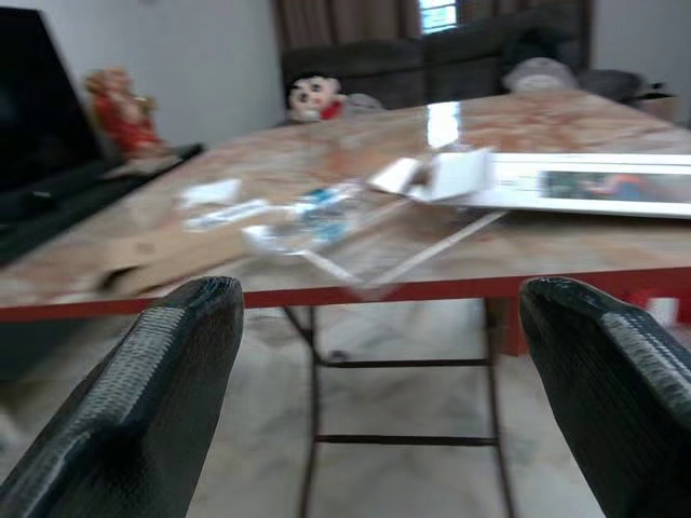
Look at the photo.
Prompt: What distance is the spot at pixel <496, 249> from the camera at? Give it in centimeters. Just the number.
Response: 36.6

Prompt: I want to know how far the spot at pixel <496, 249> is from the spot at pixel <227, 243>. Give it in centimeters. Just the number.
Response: 26.5

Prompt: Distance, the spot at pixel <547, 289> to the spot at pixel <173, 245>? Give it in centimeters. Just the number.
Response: 44.8

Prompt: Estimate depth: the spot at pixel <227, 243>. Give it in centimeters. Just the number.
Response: 45.4

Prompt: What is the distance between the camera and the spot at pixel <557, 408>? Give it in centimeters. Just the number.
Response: 8.6

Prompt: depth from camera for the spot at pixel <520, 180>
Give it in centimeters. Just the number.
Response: 39.7

